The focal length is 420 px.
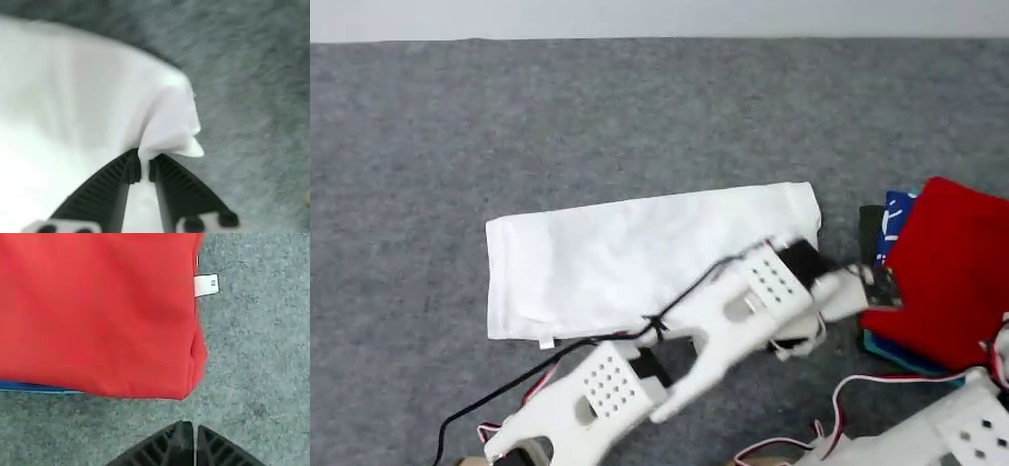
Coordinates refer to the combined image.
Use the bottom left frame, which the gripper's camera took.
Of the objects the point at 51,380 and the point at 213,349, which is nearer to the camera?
the point at 51,380

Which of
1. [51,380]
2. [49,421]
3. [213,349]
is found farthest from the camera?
[213,349]

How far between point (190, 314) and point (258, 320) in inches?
5.29

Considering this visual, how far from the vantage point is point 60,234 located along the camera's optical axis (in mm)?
273

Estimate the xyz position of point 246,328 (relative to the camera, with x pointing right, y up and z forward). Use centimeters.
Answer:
(8.3, 1.9, 38.2)

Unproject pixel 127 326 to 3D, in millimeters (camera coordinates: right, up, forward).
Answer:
(-17, 14, 270)

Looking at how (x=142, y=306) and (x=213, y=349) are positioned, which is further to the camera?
(x=213, y=349)

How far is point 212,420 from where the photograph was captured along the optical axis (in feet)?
1.169

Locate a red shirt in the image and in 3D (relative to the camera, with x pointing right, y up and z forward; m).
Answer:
(80, 262), at (-0.044, 0.053, 0.272)

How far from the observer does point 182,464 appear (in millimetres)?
123

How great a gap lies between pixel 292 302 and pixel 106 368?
0.730 ft

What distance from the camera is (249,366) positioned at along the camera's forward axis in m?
0.377

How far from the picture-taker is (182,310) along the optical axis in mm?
274

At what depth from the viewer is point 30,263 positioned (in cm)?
26.9

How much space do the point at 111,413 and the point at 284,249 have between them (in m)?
0.232

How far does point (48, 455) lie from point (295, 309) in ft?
0.846

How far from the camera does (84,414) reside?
32.4 cm

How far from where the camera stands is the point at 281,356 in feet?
1.281
